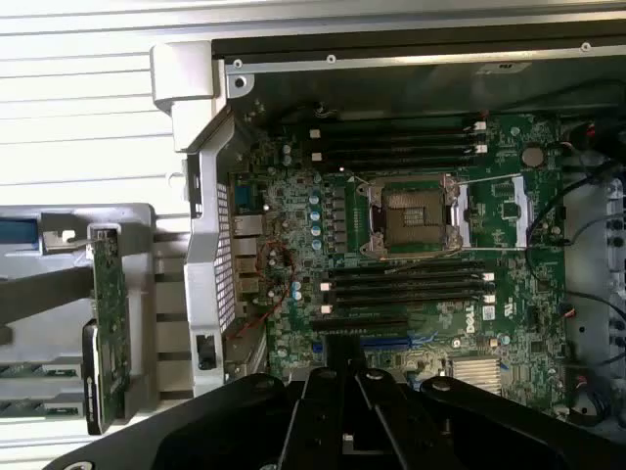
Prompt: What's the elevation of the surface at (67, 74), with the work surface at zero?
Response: 0.0 cm.

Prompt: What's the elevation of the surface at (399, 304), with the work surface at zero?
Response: 1.7 cm.

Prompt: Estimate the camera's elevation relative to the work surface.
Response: 37.8 cm.

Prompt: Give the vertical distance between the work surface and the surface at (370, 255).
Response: 1.7 cm.

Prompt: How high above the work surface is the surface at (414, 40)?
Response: 16.9 cm.

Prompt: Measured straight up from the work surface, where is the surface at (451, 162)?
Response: 1.9 cm.

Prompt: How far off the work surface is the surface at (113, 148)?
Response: 0.0 cm.

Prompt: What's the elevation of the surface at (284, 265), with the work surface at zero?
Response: 1.9 cm.

